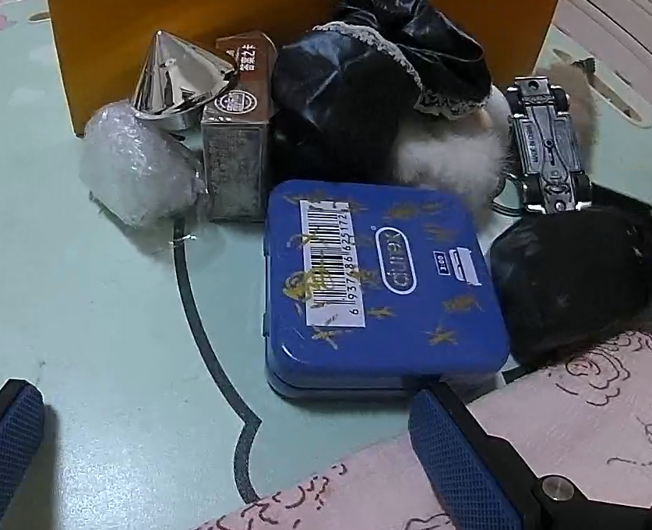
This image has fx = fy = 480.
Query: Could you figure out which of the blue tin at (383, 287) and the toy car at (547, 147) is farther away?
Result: toy car
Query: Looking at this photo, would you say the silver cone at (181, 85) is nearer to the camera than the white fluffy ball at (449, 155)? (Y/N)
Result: Y
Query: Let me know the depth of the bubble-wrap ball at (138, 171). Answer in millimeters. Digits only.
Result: 128
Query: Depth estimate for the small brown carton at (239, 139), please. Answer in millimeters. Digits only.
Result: 135
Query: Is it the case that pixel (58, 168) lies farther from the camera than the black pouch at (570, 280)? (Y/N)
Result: Y
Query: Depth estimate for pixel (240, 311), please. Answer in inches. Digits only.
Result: 5.3
